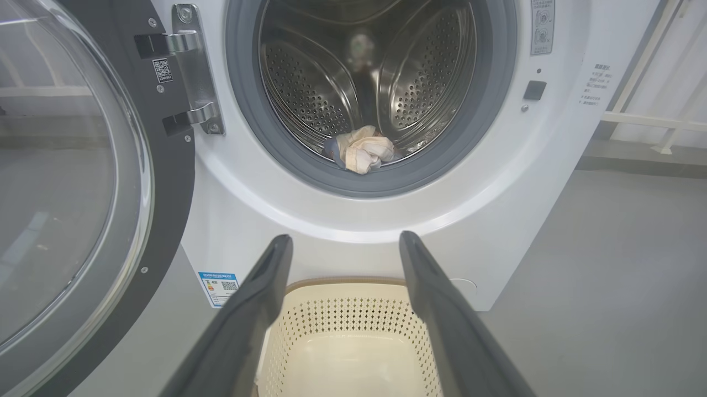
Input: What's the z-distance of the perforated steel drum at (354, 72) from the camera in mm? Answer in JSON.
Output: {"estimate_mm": 581}
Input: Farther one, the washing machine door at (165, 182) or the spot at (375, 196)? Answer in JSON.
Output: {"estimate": "spot at (375, 196)"}
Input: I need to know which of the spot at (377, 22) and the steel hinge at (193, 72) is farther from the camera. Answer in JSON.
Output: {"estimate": "spot at (377, 22)"}
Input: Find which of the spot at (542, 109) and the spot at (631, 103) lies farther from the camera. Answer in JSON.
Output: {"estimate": "spot at (631, 103)"}
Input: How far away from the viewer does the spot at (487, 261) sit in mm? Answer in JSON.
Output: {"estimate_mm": 463}
